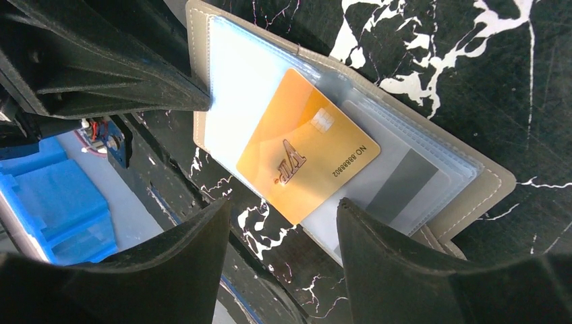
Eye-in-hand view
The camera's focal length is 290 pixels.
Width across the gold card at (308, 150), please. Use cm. That'd be about 5.4 cm.
